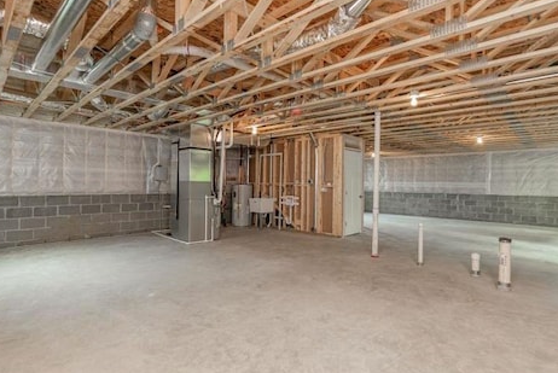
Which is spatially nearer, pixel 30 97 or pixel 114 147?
pixel 30 97

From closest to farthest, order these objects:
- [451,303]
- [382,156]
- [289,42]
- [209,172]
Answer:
[289,42] < [451,303] < [209,172] < [382,156]

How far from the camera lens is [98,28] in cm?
225

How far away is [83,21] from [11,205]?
4.69 meters

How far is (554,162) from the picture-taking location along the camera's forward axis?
9.09 metres

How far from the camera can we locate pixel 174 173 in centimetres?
647

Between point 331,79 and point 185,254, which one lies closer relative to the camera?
point 331,79

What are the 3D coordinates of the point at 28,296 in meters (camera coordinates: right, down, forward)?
(-2.60, 1.14, 3.17)

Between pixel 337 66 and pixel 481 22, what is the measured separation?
3.97 feet

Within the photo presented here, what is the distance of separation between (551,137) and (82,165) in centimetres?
1070

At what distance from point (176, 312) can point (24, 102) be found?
413 centimetres

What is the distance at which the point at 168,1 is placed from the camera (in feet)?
8.72

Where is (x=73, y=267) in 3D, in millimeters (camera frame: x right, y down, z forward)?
(-2869, 1123, 4262)

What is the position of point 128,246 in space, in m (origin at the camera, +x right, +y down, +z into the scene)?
(-2.76, 1.10, 5.63)

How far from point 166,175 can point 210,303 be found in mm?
5018

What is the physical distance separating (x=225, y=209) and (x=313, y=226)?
2644mm

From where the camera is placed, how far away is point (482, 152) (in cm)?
1023

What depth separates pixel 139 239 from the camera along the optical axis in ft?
20.8

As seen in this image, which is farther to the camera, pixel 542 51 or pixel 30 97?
pixel 30 97

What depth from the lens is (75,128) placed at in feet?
20.1

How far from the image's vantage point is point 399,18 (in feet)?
7.08

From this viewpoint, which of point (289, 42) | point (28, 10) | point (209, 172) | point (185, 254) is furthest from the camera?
point (209, 172)

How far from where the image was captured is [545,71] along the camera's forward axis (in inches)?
125
